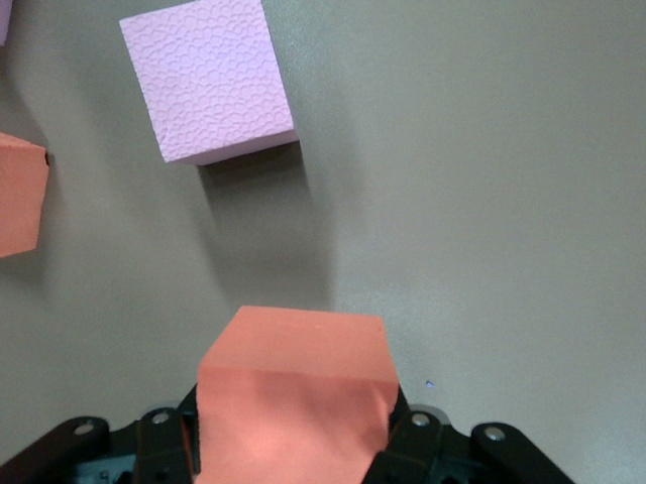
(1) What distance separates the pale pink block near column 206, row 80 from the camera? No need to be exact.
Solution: 165 mm
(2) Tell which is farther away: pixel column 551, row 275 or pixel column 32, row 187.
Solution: Pixel column 551, row 275
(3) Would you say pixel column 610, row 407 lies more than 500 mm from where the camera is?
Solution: No
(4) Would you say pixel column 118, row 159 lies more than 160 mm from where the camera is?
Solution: Yes
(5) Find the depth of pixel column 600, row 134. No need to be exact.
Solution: 238 mm
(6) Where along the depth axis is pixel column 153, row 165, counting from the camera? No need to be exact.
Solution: 230 mm
